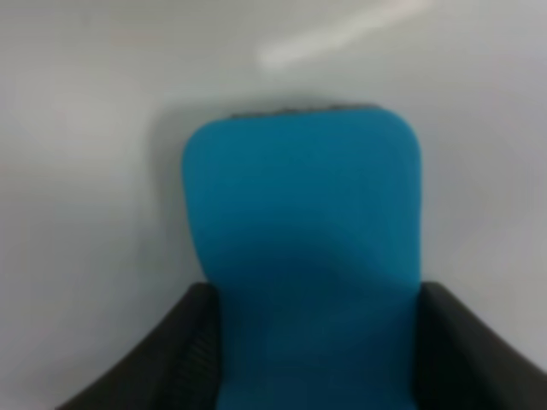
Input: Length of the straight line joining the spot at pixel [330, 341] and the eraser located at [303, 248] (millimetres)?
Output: 23 mm
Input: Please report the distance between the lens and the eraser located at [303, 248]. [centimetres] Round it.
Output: 12 cm
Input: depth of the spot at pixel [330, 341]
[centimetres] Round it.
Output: 12 cm
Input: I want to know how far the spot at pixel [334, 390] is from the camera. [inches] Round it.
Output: 5 in
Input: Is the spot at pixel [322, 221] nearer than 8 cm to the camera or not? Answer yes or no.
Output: no
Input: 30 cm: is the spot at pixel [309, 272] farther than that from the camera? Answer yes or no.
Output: no
